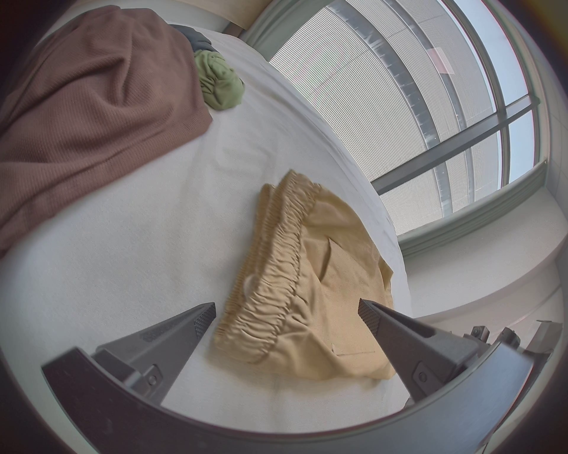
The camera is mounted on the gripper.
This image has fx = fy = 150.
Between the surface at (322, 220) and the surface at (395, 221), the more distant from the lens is the surface at (395, 221).
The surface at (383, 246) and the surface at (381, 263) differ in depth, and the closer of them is the surface at (381, 263).
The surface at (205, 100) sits 16.1 cm from the camera.
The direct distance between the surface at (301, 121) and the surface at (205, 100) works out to 31.6 cm.
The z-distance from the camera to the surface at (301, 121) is 39.8 cm.
